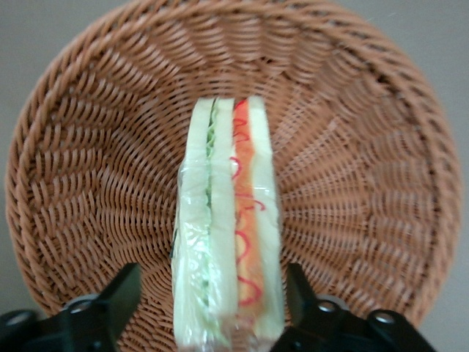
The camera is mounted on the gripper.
distance gripper fingertips→the basket at pixel (x=89, y=184)? (in inches) No need to be exact. Digits only. -> 5
Are the gripper fingertips closer than 4 inches to the sandwich at pixel (x=228, y=235)? Answer yes or no. -> yes
